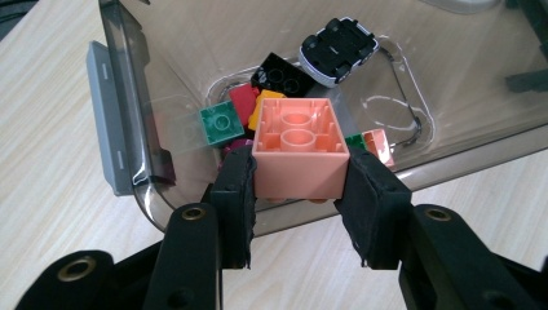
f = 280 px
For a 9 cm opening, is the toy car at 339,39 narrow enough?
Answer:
Yes.
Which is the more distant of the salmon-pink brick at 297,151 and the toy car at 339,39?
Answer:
It's the toy car.
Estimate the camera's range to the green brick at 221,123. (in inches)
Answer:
Maybe 9 in.
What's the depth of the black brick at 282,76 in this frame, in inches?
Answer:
9 in or so.
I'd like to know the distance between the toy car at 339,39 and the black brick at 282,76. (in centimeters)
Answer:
Straight line: 5 cm.
